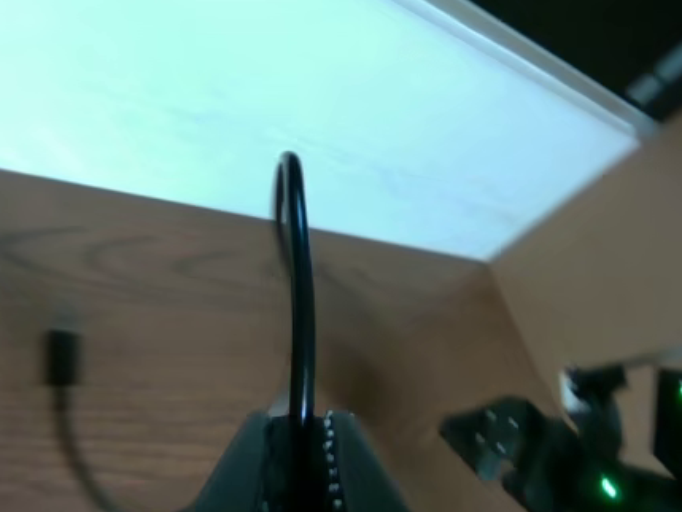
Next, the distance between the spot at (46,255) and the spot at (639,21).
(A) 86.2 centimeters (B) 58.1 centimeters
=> A
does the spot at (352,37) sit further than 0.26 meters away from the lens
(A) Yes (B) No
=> A
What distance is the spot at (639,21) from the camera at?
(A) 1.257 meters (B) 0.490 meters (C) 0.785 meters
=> C
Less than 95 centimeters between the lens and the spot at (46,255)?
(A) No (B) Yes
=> B
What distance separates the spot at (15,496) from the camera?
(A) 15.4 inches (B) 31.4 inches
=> A
